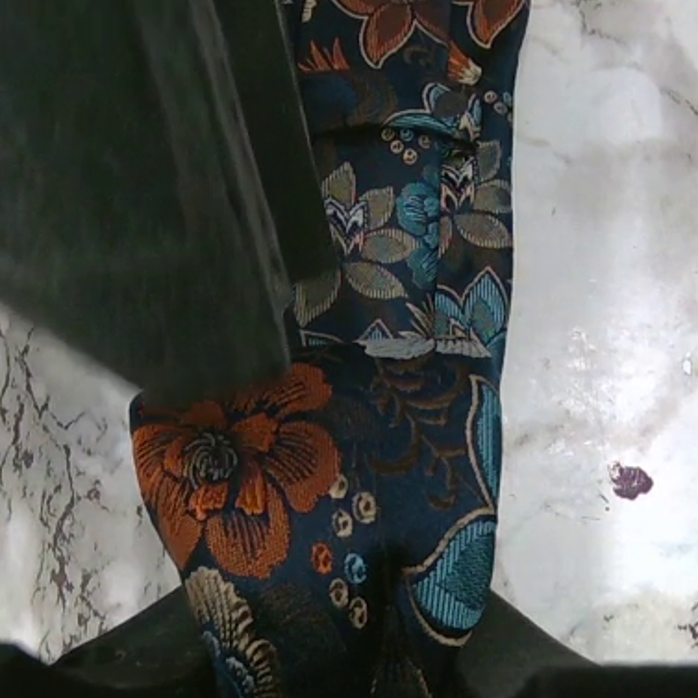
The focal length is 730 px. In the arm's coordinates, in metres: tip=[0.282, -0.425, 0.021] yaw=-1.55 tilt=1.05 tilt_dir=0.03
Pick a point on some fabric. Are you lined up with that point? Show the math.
Fabric: pixel (321, 504)
Spot straight below the gripper: (355, 531)
Offset right in the image ≈ 0.001 m
Offset up in the image ≈ -0.001 m
Image right, in the arm's axes = (cos(yaw), sin(yaw)) = (cos(-1.55), sin(-1.55)) = (0.021, -1.000)
Image up, in the arm's axes = (-sin(yaw), cos(yaw)) = (1.000, 0.021)
Move = offset right * image right + offset up * image up = 0.001 * (0.021, -1.000) + (-0.001) * (1.000, 0.021) = (-0.001, -0.001) m
Target = tip + move = (0.282, -0.425) + (-0.001, -0.001) = (0.281, -0.426) m
Length of the move = sqrt((-0.001)^2 + (-0.001)^2) = 0.001 m
Lined up (within 0.02 m)? 0.001 < 0.02, so yes
